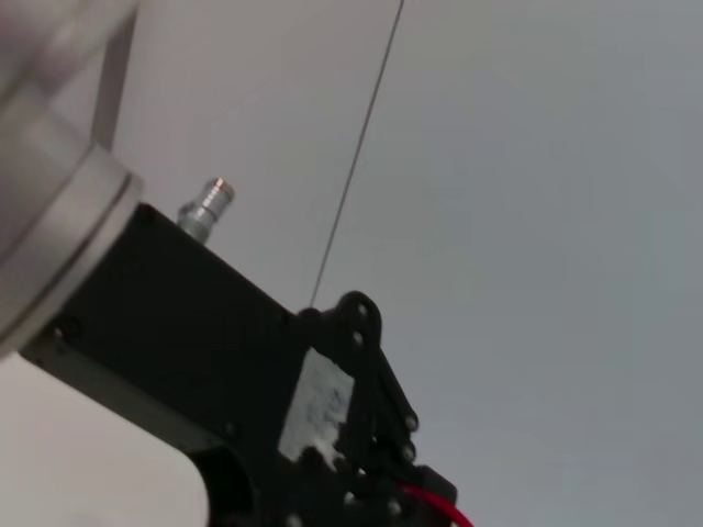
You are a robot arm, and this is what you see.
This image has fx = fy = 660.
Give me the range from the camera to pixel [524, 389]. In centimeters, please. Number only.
42.4
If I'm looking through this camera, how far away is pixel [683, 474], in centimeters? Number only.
36.1
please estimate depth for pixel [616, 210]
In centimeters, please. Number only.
38.5
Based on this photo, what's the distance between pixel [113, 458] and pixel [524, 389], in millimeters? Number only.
311
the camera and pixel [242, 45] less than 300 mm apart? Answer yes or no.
no
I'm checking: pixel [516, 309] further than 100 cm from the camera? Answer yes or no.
no
